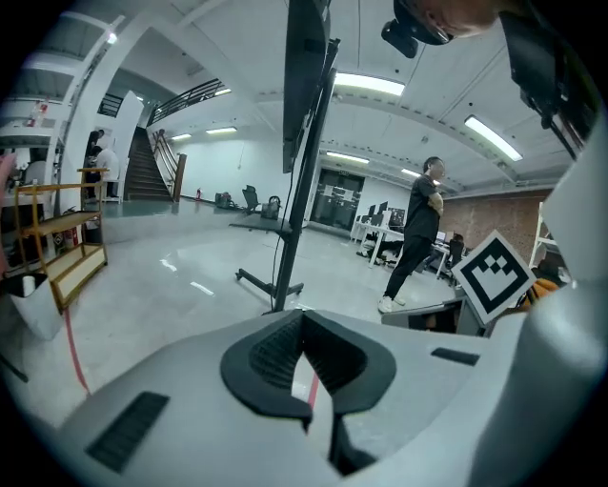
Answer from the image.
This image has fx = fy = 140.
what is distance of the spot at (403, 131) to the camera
215.2 cm
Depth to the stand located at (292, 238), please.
66.6 cm
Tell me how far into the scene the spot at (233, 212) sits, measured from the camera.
334.1 cm
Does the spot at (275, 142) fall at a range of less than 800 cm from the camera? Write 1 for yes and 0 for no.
1
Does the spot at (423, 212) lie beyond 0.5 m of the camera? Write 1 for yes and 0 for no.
1
